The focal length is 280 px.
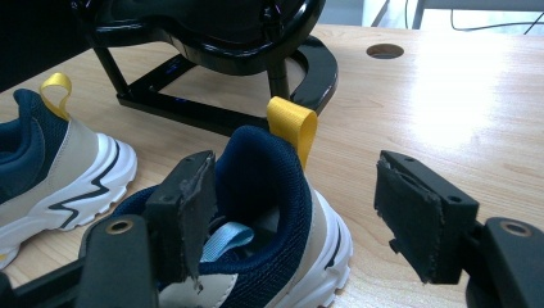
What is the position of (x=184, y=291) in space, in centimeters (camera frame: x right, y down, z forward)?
(-2.5, 4.0, 8.1)

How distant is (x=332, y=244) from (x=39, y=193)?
0.217 meters

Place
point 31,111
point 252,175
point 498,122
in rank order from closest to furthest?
point 252,175 → point 31,111 → point 498,122

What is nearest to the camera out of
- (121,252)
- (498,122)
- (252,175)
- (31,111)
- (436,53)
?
(121,252)

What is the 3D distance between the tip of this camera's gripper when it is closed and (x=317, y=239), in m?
0.055

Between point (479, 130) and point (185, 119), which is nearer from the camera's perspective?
point (479, 130)

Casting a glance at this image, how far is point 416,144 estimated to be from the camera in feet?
0.837

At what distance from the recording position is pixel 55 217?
8.76 inches

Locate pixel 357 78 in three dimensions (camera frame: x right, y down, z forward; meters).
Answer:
(0.107, -0.093, 0.347)

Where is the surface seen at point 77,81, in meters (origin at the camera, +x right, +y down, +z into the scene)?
(-0.318, -0.118, 0.454)

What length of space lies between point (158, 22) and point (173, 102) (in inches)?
4.11

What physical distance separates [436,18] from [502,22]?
1.548 ft

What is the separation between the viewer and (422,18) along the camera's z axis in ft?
5.015

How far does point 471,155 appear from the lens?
23.7cm

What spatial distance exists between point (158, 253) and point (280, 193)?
0.206ft

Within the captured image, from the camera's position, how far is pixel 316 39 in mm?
412

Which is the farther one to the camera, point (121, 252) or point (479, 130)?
point (479, 130)

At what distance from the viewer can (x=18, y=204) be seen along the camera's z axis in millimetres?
204

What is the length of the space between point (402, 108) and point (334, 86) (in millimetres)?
79

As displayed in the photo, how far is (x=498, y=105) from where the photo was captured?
10.98 inches

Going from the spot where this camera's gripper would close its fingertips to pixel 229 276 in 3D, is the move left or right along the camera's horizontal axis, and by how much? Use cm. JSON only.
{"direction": "left", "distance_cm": 2.4}

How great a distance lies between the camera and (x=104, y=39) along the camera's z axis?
278 mm

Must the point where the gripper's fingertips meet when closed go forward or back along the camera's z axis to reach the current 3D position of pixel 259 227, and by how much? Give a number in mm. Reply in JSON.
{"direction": "forward", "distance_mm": 54}

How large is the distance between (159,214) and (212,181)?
0.031 metres

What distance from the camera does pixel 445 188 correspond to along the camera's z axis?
7.4cm

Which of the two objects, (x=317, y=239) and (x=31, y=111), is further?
(x=31, y=111)

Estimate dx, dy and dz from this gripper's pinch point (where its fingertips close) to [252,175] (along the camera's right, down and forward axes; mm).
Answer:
(-18, 4, 28)
